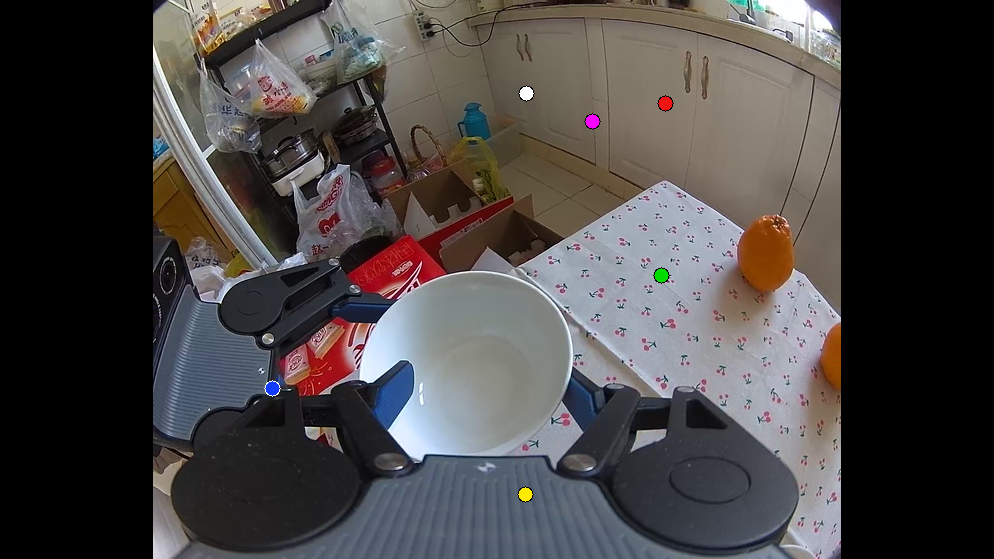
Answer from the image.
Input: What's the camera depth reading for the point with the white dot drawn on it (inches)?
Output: 54 inches.
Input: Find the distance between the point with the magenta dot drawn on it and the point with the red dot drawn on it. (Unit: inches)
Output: 15 inches.
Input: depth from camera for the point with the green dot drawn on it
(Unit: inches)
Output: 13 inches.
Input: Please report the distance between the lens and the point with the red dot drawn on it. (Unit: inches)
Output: 31 inches.
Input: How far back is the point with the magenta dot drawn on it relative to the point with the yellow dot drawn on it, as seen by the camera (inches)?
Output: 43 inches.
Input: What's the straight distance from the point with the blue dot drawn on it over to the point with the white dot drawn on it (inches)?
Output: 65 inches.
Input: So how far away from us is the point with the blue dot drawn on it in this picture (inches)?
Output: 5 inches.
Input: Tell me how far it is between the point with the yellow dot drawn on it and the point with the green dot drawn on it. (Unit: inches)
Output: 14 inches.
